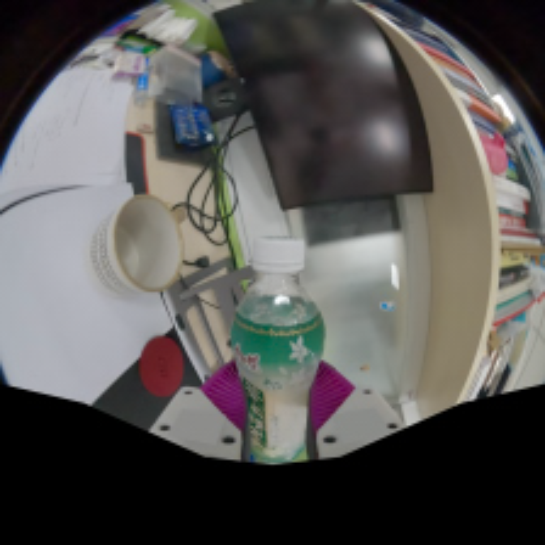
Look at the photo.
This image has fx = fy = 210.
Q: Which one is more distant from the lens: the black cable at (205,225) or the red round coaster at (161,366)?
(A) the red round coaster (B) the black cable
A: B
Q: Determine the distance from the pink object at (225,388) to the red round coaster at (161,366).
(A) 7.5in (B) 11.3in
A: A
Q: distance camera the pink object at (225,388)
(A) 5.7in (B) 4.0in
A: B
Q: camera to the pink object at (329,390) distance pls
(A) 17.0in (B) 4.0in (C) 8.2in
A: B
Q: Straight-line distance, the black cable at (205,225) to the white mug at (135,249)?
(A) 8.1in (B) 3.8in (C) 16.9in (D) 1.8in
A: A
